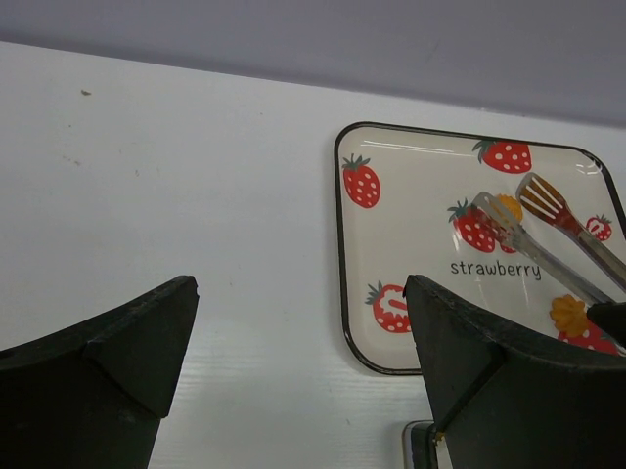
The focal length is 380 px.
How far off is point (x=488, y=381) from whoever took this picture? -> Point (x=488, y=381) sits about 7.9 cm away.
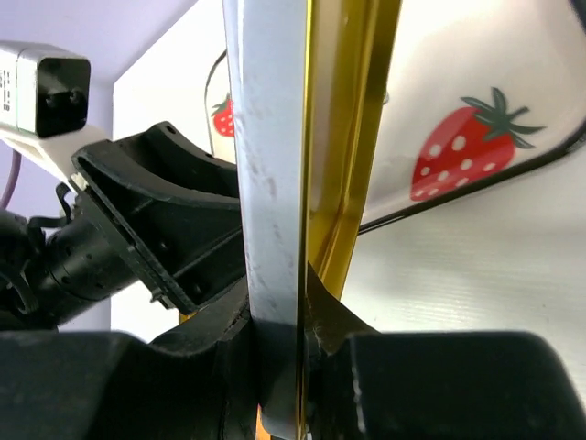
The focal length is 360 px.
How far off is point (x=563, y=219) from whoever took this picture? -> Point (x=563, y=219) sits about 19.7 cm away.
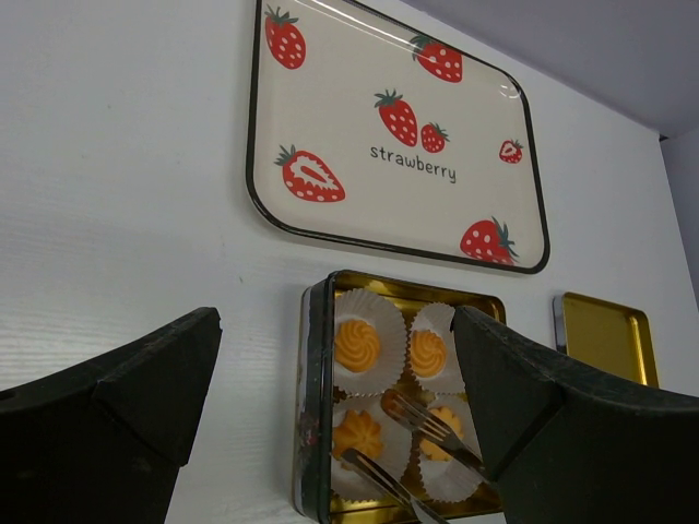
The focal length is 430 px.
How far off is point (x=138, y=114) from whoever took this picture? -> Point (x=138, y=114) sits about 31.4 cm away.
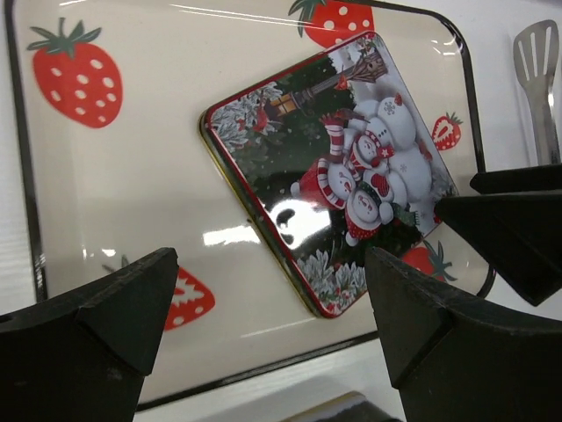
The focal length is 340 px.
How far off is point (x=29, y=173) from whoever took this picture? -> Point (x=29, y=173) sits about 18.6 cm away.
